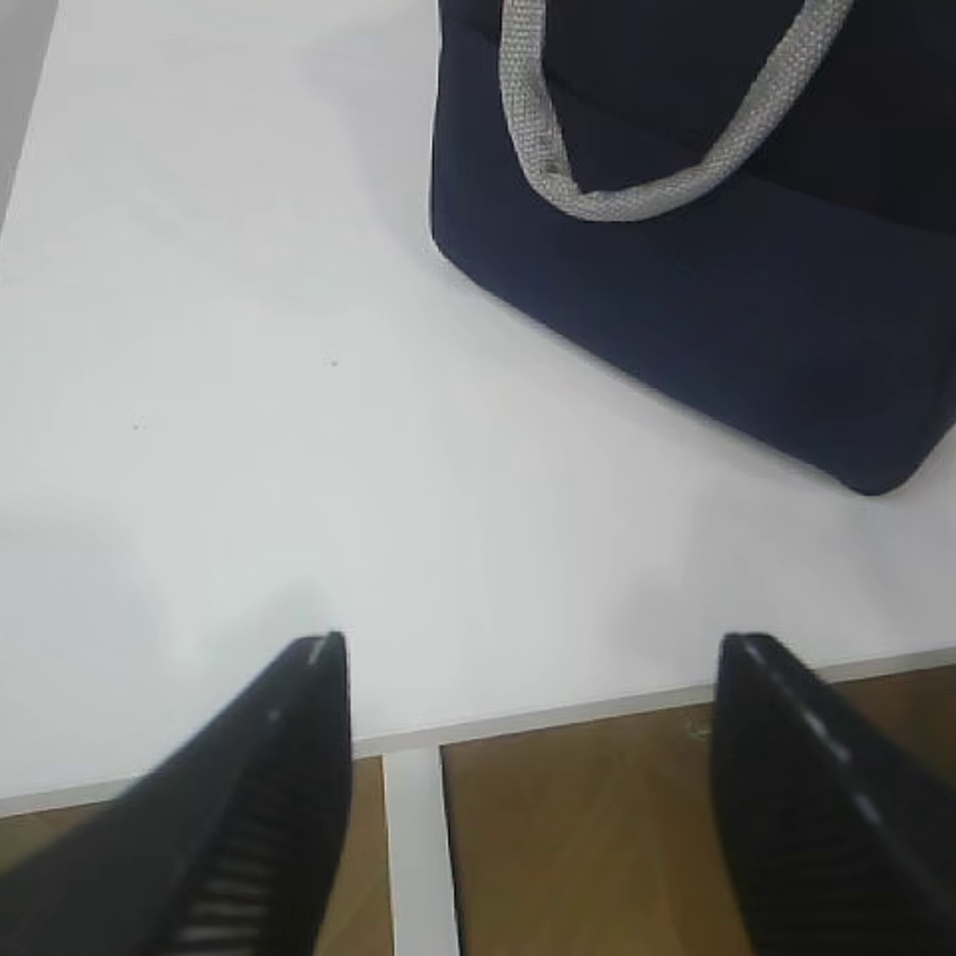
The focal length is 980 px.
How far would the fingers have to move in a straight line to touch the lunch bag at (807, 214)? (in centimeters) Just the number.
22.1
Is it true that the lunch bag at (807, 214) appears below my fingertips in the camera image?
no
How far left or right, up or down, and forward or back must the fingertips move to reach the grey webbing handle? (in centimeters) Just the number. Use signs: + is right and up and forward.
[+7.6, +7.7, +19.3]
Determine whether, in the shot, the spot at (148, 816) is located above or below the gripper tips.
below
